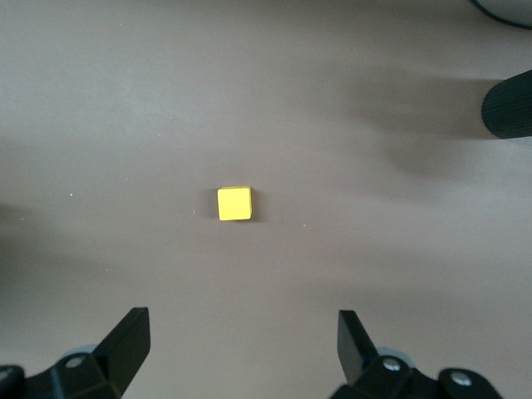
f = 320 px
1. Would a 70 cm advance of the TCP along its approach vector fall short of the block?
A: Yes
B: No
B
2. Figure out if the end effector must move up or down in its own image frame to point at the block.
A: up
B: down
A
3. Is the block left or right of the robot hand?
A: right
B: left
B
